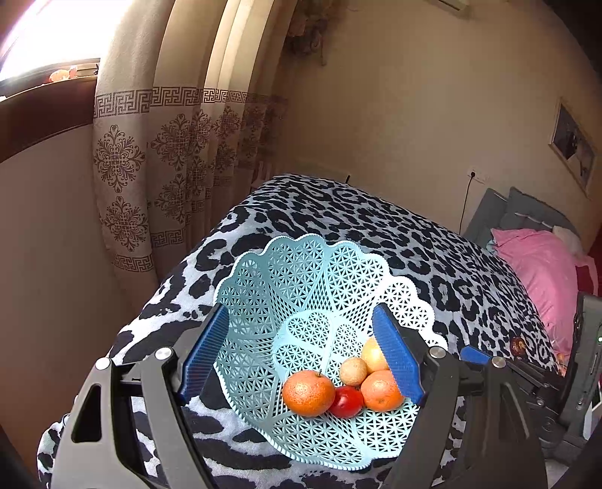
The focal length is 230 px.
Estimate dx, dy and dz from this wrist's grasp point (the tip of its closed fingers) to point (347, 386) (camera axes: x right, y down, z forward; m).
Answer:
(0.040, 0.081, 0.032)

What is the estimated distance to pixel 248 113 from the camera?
42.06 inches

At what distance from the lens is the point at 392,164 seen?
1.517m

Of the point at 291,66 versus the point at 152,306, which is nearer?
the point at 152,306

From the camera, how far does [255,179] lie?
1.548 m

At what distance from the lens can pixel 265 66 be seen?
923mm

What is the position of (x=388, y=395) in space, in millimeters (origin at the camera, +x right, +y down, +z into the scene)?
(71, 117, 145)

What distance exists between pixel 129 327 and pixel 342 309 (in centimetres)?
22.2

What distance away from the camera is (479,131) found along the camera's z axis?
1.198m

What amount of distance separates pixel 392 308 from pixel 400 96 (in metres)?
1.626

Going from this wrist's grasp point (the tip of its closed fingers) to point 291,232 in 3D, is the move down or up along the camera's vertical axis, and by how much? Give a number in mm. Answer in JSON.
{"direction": "up", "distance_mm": 55}

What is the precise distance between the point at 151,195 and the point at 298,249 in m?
0.489

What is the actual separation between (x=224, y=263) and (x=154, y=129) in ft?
1.409

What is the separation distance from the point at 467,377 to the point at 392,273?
27.9 centimetres

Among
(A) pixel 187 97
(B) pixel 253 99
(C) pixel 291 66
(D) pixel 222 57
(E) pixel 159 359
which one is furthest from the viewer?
(C) pixel 291 66

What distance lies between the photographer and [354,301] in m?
0.254

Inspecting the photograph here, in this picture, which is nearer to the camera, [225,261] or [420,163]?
[225,261]

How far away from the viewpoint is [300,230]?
1.108ft

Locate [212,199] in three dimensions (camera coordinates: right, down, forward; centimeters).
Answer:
(-39.7, -22.1, 100.5)

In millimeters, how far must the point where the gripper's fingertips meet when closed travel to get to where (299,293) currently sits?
110

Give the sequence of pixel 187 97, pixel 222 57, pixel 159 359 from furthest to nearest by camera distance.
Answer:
1. pixel 222 57
2. pixel 187 97
3. pixel 159 359

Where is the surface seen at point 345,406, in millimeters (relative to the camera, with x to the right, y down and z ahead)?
(37, 125, 148)

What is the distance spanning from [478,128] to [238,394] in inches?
80.03

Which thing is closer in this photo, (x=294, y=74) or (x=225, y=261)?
(x=225, y=261)

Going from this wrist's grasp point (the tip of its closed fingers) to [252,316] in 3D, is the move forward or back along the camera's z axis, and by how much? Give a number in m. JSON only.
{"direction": "forward", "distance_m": 0.065}

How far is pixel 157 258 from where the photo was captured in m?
0.606

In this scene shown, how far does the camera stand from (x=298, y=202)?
1.332 feet
